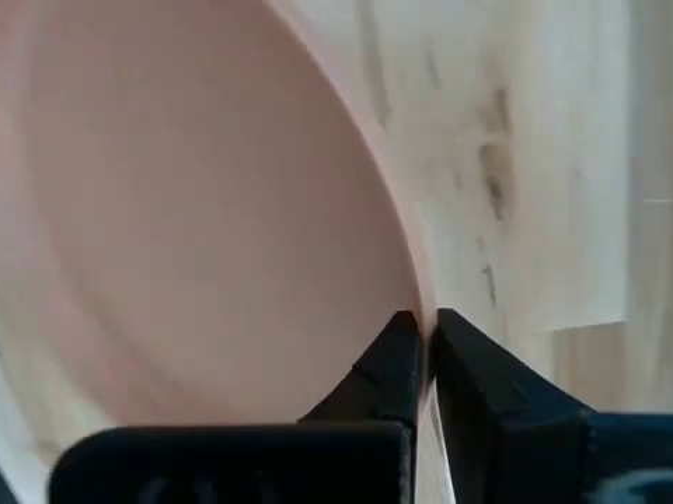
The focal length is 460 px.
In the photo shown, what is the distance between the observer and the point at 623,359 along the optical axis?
0.637 ft

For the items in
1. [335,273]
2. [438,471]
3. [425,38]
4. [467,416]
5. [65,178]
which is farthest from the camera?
[438,471]

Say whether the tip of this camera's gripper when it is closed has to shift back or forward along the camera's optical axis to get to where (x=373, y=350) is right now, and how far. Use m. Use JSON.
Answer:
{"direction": "back", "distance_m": 0.027}

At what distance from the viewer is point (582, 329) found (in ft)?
0.628

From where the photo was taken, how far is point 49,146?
18.1 centimetres

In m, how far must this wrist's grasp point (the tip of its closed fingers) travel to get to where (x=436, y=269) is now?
0.086

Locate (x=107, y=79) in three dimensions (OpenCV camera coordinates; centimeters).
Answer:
(-7.9, -6.0, 16.5)

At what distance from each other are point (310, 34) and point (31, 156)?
11.6cm

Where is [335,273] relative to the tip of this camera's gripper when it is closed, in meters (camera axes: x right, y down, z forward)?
(-0.022, -0.012, 0.027)

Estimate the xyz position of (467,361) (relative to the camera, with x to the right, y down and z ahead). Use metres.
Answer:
(0.022, 0.019, 0.075)

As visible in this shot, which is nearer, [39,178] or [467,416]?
[467,416]

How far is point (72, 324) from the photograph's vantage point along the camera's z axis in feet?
0.630

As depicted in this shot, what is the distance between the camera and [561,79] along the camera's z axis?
0.523ft

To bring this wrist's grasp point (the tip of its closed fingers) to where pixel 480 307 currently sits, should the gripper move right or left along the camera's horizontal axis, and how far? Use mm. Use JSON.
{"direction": "right", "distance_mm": 41}

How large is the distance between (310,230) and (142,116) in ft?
0.249

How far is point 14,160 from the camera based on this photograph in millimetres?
186

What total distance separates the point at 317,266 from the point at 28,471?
0.724 ft

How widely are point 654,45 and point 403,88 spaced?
9.2cm

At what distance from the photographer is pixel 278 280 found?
0.146 m

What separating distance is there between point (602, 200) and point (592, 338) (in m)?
0.063

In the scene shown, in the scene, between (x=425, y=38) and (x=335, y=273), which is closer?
(x=335, y=273)

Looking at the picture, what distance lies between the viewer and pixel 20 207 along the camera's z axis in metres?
0.191

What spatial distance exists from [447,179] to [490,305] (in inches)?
2.32

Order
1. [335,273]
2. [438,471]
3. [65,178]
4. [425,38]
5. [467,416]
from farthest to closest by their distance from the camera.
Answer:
[438,471]
[65,178]
[425,38]
[335,273]
[467,416]

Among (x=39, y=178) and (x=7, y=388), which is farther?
(x=7, y=388)

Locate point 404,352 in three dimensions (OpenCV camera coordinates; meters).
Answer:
(0.012, 0.018, 0.079)

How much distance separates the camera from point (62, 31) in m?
0.166
